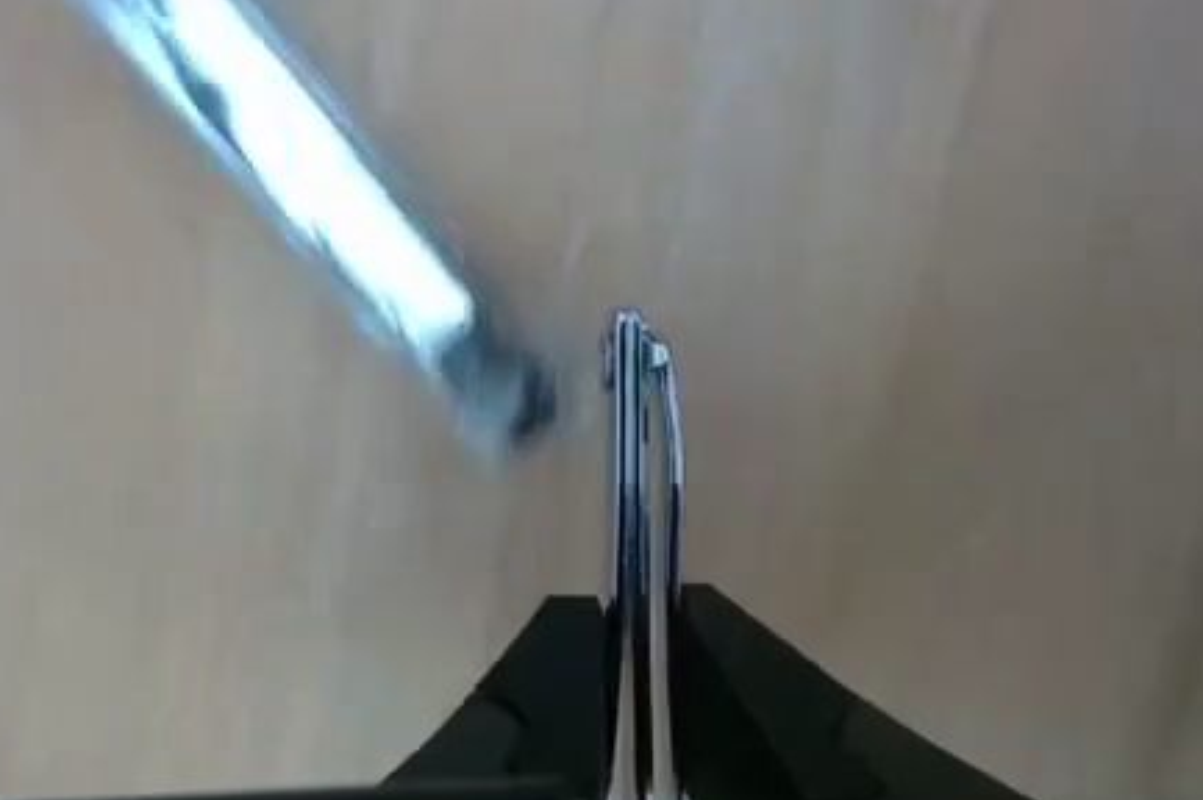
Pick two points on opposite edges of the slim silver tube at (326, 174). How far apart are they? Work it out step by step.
Real size ≈ 1.5 cm
Endpoints: (277, 219), (365, 139)
Apparent size = sqrt((365 - 277)^2 + (219 - 139)^2) = 119 px
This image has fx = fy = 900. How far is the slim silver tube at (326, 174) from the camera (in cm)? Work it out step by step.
Depth = focal length * real size / apparent size = 900 * 1.5 / 119 = 11.3 cm
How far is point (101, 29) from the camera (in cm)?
11.0
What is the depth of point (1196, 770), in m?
0.121
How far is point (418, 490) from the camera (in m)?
0.118
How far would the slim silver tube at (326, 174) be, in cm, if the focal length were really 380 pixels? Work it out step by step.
Depth = focal length * real size / apparent size = 380 * 1.5 / 119 = 4.8 cm
